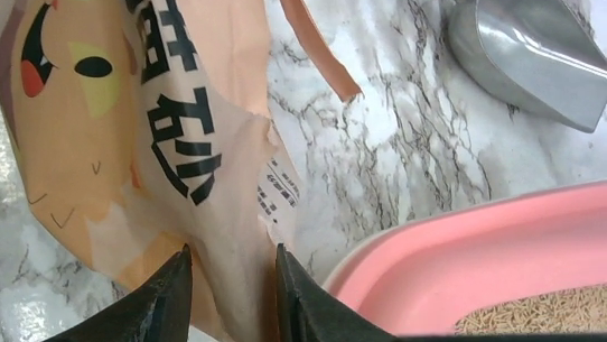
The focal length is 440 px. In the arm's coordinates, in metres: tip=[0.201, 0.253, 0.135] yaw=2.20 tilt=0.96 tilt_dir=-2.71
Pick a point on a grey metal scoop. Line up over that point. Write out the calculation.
Grey metal scoop: at (515, 37)
Spot straight below the gripper: (233, 263)
Error right in the image ≈ 0.251 m
Error up in the image ≈ 0.158 m
Image right, in the arm's axes = (cos(yaw), sin(yaw)) = (cos(2.20), sin(2.20)) = (-0.589, 0.808)
Image up, in the arm's axes = (-sin(yaw), cos(yaw)) = (-0.808, -0.589)
Move = error right × image right + error up × image up = 0.251 × (-0.589, 0.808) + 0.158 × (-0.808, -0.589) = (-0.276, 0.110) m
Goal = tip + move = (0.201, 0.253) + (-0.276, 0.110) = (-0.075, 0.363) m
Distance to move = √((-0.276)² + 0.110²) = 0.297 m
Lined up before moving (within 0.02 m)? 0.297 ≥ 0.02, so no
